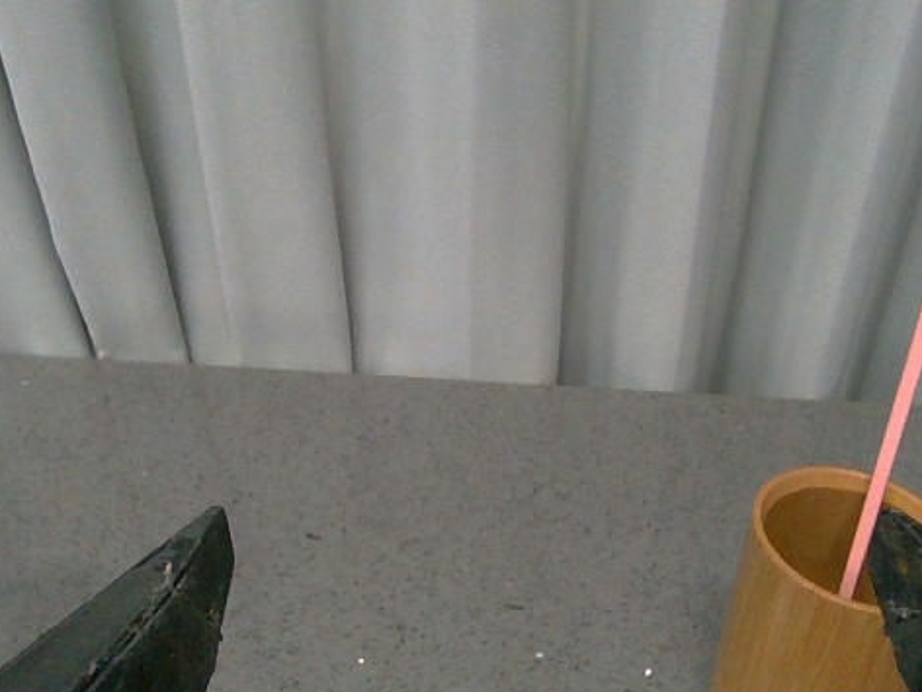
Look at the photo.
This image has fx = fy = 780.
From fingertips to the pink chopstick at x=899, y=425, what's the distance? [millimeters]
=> 280mm
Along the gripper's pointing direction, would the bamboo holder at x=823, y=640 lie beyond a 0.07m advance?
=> Yep
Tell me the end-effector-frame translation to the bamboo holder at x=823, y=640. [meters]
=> Right by 0.124m, then down by 0.169m, then forward by 0.122m
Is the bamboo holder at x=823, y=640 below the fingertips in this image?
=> Yep
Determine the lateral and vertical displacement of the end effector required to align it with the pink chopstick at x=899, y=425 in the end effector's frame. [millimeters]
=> Right by 170mm, then down by 118mm
